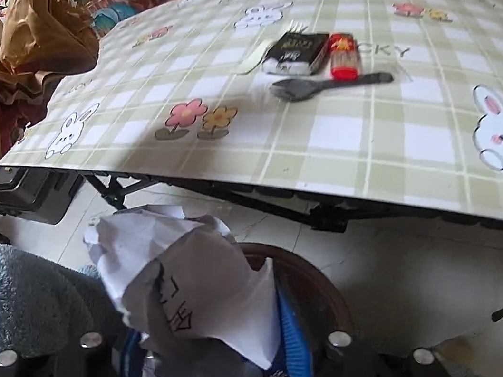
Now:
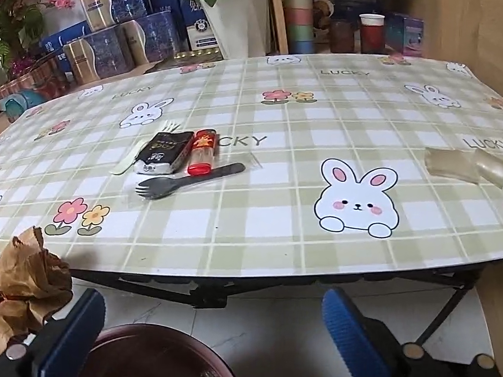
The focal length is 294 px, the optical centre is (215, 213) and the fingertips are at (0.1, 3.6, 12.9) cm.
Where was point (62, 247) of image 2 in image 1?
[179, 153]
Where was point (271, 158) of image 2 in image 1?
[419, 73]
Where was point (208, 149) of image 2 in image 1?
[350, 52]
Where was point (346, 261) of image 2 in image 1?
out of view
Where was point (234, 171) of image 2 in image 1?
[382, 80]
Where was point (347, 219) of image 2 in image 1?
out of view
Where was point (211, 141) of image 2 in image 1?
[351, 45]
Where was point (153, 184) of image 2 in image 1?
[290, 84]
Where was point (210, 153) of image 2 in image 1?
[353, 57]
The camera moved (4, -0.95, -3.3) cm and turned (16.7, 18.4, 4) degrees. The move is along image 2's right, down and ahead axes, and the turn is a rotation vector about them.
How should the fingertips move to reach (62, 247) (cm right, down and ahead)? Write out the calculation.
In image 1: (179, 153)
Lens distortion: too large to triangulate
Depth by eye ≈ 24.7 cm
Right of the camera ≈ -14.3 cm
Down from the camera ≈ 3.2 cm
Offset = (right, down, depth) - fingertips = (-14.3, 3.2, 24.7) - (0.1, 3.6, 12.9) = (-14.4, -0.4, 11.8) cm
Between the fingers? no
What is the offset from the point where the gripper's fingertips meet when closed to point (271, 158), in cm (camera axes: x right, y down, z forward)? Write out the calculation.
In image 1: (419, 73)
Lens distortion: too large to triangulate
Depth by eye ≈ 28.4 cm
Right of the camera ≈ 5.6 cm
Down from the camera ≈ -5.4 cm
Offset = (right, down, depth) - fingertips = (5.6, -5.4, 28.4) - (0.1, 3.6, 12.9) = (5.5, -9.0, 15.5) cm
Between the fingers? no
